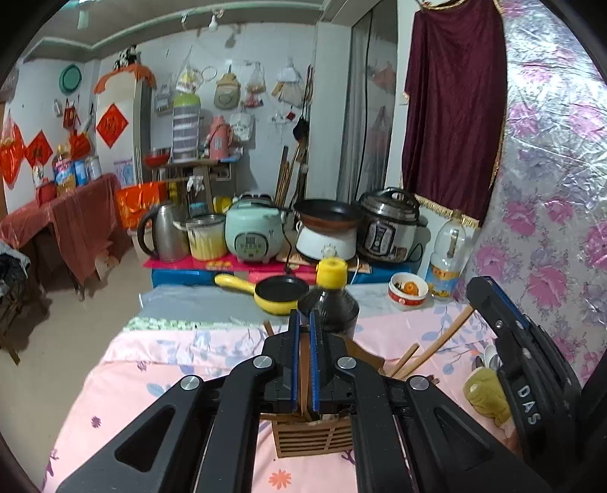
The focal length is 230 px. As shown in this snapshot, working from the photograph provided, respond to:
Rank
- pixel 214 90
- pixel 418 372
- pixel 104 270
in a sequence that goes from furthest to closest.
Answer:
pixel 214 90 > pixel 104 270 > pixel 418 372

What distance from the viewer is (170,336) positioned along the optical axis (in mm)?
444

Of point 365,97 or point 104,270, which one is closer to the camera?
point 104,270

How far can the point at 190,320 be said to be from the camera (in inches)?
21.01

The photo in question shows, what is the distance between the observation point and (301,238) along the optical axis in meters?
0.837

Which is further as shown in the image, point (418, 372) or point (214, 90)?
point (214, 90)

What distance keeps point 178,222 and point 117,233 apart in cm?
137.1

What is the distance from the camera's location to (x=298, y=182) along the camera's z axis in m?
2.129

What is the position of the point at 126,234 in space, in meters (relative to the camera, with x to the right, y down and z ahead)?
(-1.604, -0.211, 1.653)

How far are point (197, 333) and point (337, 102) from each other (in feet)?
6.805

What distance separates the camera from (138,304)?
47.41 inches

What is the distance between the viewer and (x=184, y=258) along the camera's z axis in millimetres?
835

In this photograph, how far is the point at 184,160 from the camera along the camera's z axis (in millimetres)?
1623

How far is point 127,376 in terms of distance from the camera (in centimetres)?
32.3

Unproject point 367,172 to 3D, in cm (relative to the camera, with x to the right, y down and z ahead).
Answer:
(59.4, -81.8, 206.0)

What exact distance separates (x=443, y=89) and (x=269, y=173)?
1.801 m

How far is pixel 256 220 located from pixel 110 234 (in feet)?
5.124

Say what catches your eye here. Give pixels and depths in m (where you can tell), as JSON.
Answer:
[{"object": "slatted wooden holder", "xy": [315, 436], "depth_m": 0.227}, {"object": "yellow frying pan", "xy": [273, 294], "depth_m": 0.605}, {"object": "yellow-green cloth", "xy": [486, 394]}, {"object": "dark sauce bottle", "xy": [333, 302], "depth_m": 0.256}, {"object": "counter", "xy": [170, 365], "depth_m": 0.382}, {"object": "wooden chopstick", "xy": [304, 379]}]
